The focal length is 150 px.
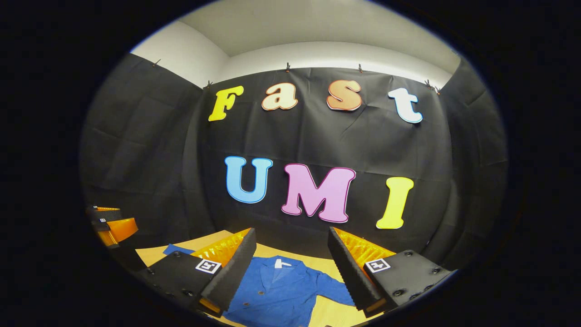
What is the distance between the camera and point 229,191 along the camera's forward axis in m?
0.928

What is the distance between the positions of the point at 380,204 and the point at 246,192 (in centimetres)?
78.0

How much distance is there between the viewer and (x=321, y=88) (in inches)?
30.07

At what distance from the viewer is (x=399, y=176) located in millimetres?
594

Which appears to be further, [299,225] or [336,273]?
[299,225]

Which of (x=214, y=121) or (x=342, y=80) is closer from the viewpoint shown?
(x=342, y=80)

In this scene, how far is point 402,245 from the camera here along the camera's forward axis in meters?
0.539

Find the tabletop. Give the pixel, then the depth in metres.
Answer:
(271, 252), 0.752 metres

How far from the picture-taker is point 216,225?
3.316 feet

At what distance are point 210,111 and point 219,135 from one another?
0.317 meters

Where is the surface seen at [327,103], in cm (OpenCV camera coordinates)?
(20.2, -41.5, 74.9)

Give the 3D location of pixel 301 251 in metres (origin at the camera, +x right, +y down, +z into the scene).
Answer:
(0.059, 0.587, 0.750)

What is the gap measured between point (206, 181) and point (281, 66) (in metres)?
1.240

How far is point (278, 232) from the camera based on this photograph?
2.639 ft

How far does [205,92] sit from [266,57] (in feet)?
2.272

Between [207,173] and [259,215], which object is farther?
[207,173]

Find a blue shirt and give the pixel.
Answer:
(277, 294)

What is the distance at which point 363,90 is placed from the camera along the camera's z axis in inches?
26.52

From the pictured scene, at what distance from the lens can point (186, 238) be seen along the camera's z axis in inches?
32.14
